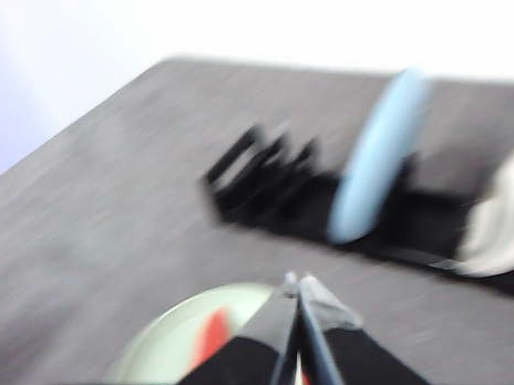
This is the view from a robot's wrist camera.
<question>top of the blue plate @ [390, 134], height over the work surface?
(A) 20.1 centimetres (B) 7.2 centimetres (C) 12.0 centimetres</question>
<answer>A</answer>
